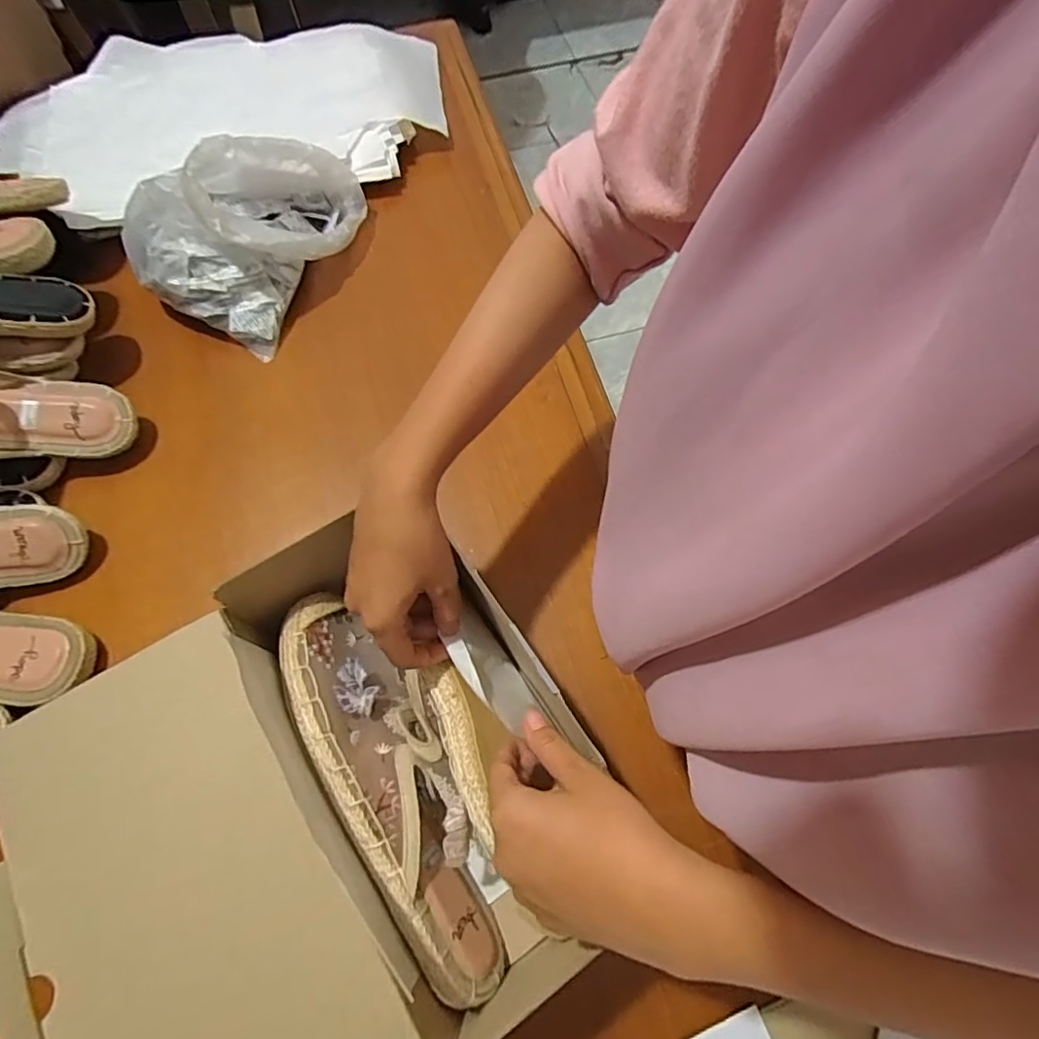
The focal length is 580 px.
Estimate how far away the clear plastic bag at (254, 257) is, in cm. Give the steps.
Endpoints: (299, 141), (181, 314)
Physical size ≈ 20.7 cm
Size in pixels = √((299 - 181)² + (314 - 141)²) = 209 px
Depth = focal length · physical size / size in pixels = 580 · 20.7 / 209 = 57.4 cm
